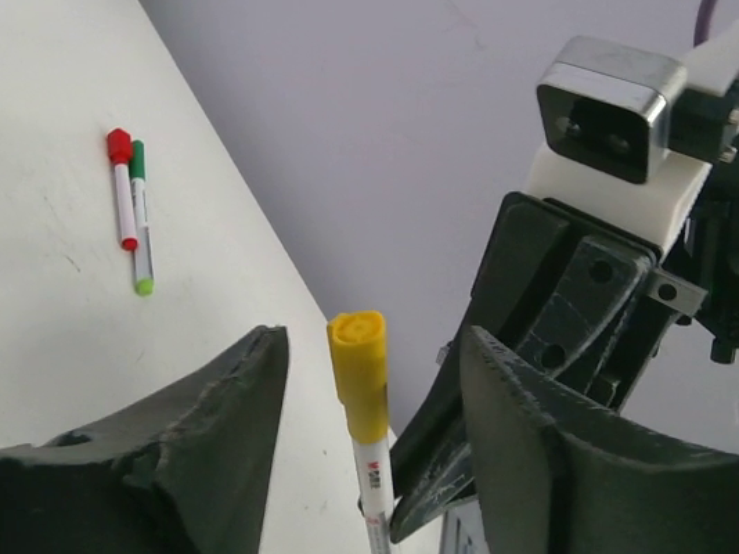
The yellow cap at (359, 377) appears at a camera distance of 4.9 inches.
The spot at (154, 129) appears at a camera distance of 18.8 inches.
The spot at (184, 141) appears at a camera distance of 20.3 inches.
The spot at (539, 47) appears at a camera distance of 21.6 inches.
